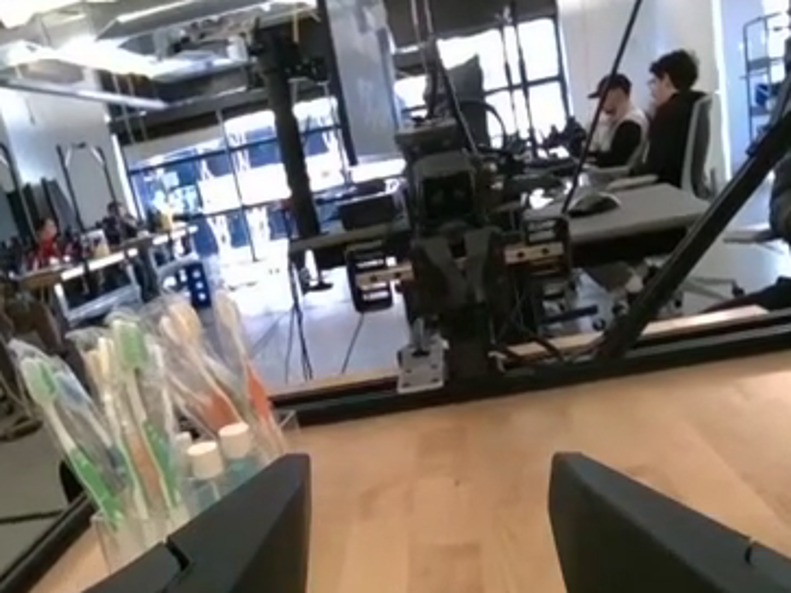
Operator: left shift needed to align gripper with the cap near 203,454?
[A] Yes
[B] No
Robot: A
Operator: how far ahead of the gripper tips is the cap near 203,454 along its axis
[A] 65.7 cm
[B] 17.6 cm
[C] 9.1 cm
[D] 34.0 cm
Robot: D
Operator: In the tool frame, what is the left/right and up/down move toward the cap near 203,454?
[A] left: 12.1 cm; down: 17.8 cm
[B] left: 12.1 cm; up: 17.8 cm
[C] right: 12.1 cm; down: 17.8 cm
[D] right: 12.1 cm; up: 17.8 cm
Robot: A
